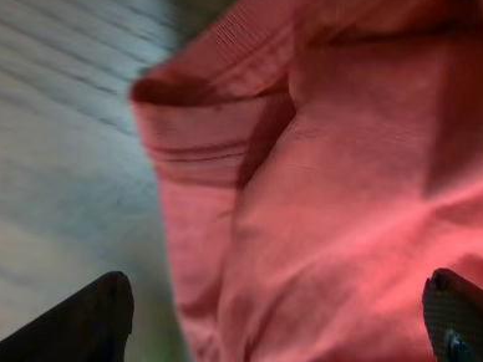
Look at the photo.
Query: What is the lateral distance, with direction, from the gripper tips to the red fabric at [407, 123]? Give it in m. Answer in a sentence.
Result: The lateral move that lines the hand up with the red fabric at [407, 123] is 0.033 m to the right.
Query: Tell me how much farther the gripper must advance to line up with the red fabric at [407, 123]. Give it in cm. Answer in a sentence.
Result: The red fabric at [407, 123] lies ahead of the gripper tips, along the gripper axis, by 2.4 cm.
